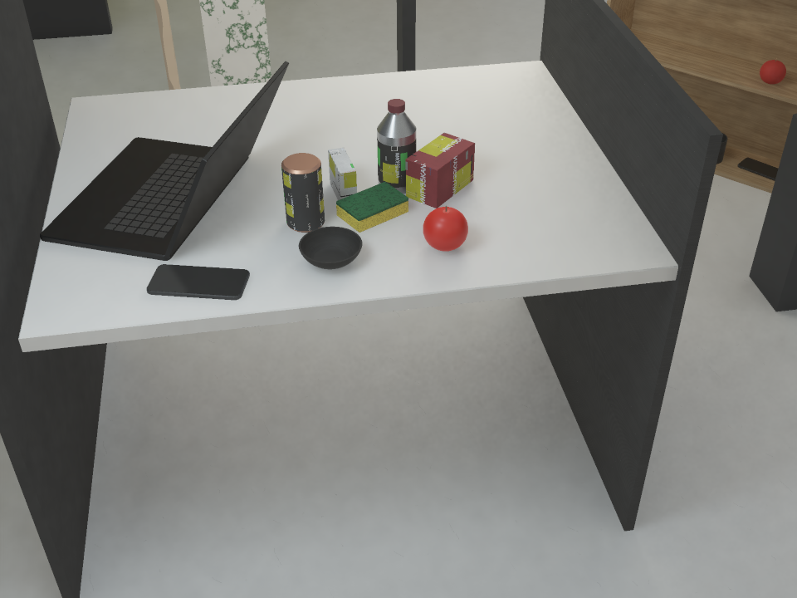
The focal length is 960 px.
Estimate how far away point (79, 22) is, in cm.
391.2
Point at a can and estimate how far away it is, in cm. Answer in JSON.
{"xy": [303, 192], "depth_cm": 159.3}
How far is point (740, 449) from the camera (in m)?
2.142
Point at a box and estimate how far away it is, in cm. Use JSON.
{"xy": [341, 174], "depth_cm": 166.5}
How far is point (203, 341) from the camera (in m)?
2.443
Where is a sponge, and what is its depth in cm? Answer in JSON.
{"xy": [372, 207], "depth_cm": 165.4}
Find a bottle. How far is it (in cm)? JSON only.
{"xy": [395, 144], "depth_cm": 167.8}
